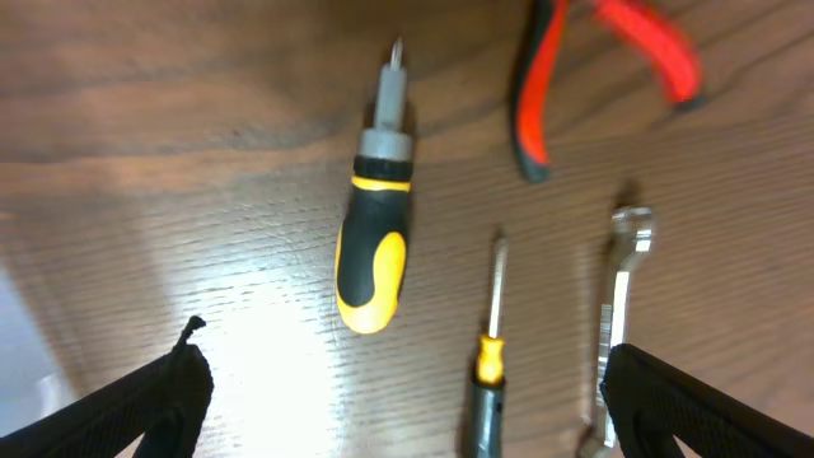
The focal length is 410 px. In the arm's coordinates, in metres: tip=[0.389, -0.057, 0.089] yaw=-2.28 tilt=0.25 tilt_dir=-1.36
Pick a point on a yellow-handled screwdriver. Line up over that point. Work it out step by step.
Yellow-handled screwdriver: at (372, 246)
Spot straight below the gripper: (376, 272)
Error right in the picture ≈ -0.001 m
Error up in the picture ≈ 0.011 m
Picture right, in the arm's axes = (cos(yaw), sin(yaw)) = (cos(-2.28), sin(-2.28)) = (-0.651, -0.759)
Picture up, in the arm's axes = (-sin(yaw), cos(yaw)) = (0.759, -0.651)
Move = error right × picture right + error up × picture up = -0.001 × (-0.651, -0.759) + 0.011 × (0.759, -0.651) = (0.009, -0.006) m
Goal = tip + move = (0.389, -0.057) + (0.009, -0.006) = (0.398, -0.063) m
Length of the move = √(0.009² + (-0.006)²) = 0.011 m
Lined up before moving (within 0.02 m)? 0.011 < 0.02, so yes
